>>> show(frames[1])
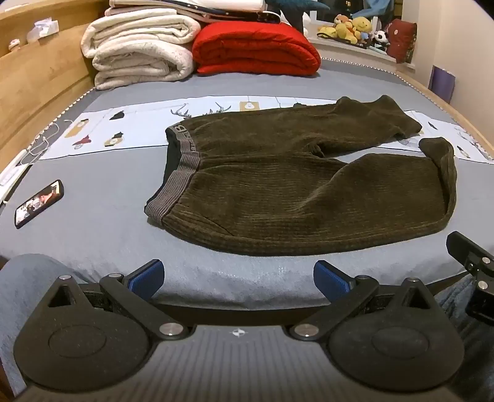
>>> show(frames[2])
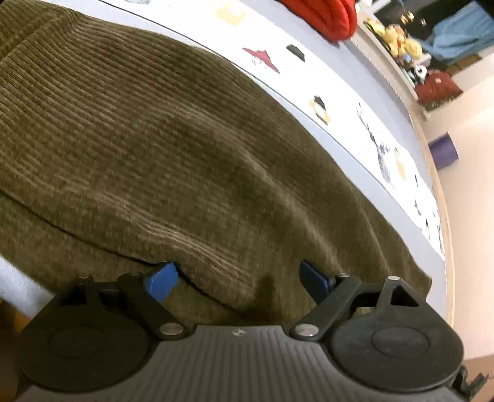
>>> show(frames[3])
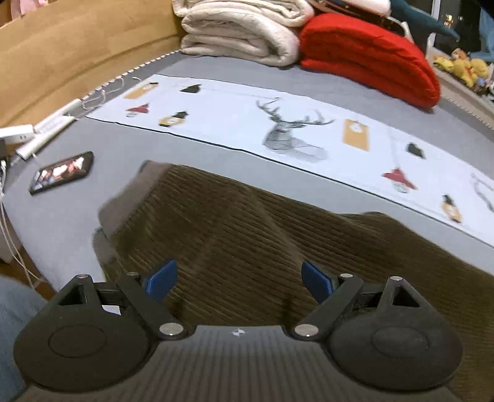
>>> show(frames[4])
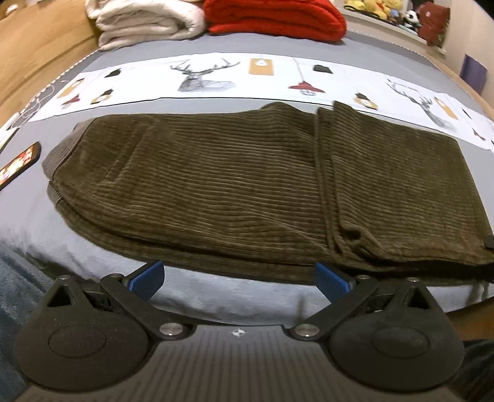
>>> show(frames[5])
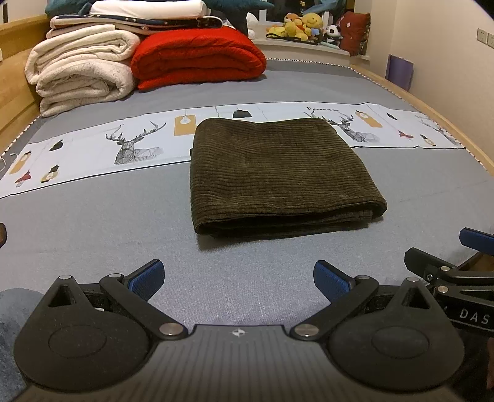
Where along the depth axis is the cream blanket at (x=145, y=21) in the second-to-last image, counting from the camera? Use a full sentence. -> The distance between the lens and the cream blanket at (x=145, y=21) in the second-to-last image is 25.5 inches.
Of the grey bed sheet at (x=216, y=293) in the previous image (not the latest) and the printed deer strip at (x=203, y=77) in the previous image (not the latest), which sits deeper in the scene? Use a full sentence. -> Between the grey bed sheet at (x=216, y=293) in the previous image (not the latest) and the printed deer strip at (x=203, y=77) in the previous image (not the latest), the more distant from the lens is the printed deer strip.
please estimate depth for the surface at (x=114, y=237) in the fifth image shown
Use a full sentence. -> Looking through the camera, the surface at (x=114, y=237) in the fifth image shown is about 12.9 inches away.
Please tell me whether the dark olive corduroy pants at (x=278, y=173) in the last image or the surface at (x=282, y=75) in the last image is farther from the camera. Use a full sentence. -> Depth comparison of the dark olive corduroy pants at (x=278, y=173) in the last image and the surface at (x=282, y=75) in the last image: the farther is the surface at (x=282, y=75) in the last image.
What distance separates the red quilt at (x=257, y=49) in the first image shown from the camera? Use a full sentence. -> The distance from the camera to the red quilt at (x=257, y=49) in the first image shown comes out to 31.3 inches.
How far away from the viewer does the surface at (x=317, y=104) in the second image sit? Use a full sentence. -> The surface at (x=317, y=104) in the second image lies at roughly 13.0 inches from the camera.
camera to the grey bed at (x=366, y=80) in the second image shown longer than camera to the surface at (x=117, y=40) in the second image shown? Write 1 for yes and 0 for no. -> 1
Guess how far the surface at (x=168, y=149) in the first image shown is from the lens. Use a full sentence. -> The z-distance from the camera to the surface at (x=168, y=149) in the first image shown is 18.7 inches.
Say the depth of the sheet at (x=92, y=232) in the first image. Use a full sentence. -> The range from the camera to the sheet at (x=92, y=232) in the first image is 13.1 inches.
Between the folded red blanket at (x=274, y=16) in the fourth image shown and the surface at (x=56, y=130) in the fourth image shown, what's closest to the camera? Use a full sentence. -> Between the surface at (x=56, y=130) in the fourth image shown and the folded red blanket at (x=274, y=16) in the fourth image shown, the nearer to the camera turns out to be the surface at (x=56, y=130) in the fourth image shown.
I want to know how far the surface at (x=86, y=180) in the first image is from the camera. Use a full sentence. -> In camera coordinates, the surface at (x=86, y=180) in the first image has a depth of 16.8 inches.
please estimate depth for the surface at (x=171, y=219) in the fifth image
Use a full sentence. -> The image puts the surface at (x=171, y=219) in the fifth image at a depth of 13.9 inches.
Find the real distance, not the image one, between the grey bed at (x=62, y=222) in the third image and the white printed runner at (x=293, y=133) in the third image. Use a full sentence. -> The distance of the grey bed at (x=62, y=222) in the third image from the white printed runner at (x=293, y=133) in the third image is about 17.4 inches.
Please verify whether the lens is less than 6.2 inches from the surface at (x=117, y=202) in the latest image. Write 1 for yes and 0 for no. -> 0
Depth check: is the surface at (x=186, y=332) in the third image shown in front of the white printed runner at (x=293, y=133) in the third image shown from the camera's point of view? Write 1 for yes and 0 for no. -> 1
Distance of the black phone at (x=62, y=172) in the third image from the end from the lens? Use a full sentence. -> The distance from the camera to the black phone at (x=62, y=172) in the third image from the end comes out to 13.8 inches.
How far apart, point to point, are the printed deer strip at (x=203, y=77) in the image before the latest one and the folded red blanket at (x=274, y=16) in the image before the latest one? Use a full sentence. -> The distance of the printed deer strip at (x=203, y=77) in the image before the latest one from the folded red blanket at (x=274, y=16) in the image before the latest one is about 19.9 inches.
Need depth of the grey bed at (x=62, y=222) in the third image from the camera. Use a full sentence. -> The distance from the camera to the grey bed at (x=62, y=222) in the third image is 11.3 inches.
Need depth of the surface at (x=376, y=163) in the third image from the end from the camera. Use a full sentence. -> The distance from the camera to the surface at (x=376, y=163) in the third image from the end is 14.7 inches.
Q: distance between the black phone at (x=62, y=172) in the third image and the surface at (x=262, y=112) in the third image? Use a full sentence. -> Measured in 3D, the distance from the black phone at (x=62, y=172) in the third image to the surface at (x=262, y=112) in the third image is 17.4 inches.
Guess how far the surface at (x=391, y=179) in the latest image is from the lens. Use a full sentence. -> The estimated depth of the surface at (x=391, y=179) in the latest image from the camera is 16.8 inches.
